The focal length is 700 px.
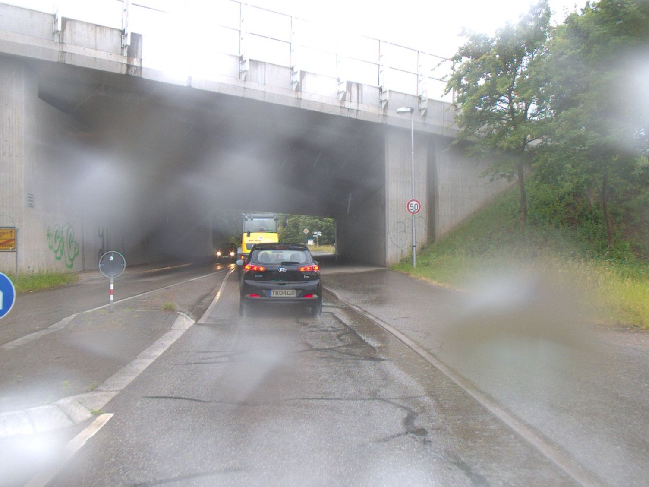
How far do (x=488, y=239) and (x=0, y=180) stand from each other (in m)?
20.8

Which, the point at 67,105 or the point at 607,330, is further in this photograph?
the point at 67,105

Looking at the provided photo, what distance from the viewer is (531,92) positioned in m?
27.6

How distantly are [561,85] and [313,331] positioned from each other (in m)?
18.4

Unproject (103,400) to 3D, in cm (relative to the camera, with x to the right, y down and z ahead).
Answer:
(-198, 134, 618)

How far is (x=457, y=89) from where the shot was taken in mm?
31090

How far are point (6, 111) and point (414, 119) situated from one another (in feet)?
61.2

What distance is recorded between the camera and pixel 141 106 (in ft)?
95.6

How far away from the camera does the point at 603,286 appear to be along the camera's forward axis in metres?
15.4

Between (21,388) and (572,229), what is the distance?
29.0 m

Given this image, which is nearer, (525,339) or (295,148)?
(525,339)

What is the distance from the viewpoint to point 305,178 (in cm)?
5362

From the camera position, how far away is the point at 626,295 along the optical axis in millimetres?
13602

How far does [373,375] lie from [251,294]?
18.9 ft

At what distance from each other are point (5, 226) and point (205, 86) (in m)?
9.19

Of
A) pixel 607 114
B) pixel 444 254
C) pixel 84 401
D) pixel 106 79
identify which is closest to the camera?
pixel 84 401

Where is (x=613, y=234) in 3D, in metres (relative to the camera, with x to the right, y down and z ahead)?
(12.63, -0.38, 30.90)

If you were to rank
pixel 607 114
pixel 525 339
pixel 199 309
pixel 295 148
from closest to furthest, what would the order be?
pixel 525 339, pixel 199 309, pixel 607 114, pixel 295 148

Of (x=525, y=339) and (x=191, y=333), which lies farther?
(x=191, y=333)

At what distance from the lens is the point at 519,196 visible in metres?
35.9

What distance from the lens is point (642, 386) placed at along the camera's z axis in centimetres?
732

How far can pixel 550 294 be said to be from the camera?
15.8m

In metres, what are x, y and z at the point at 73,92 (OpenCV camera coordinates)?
(-9.77, -5.60, 26.76)
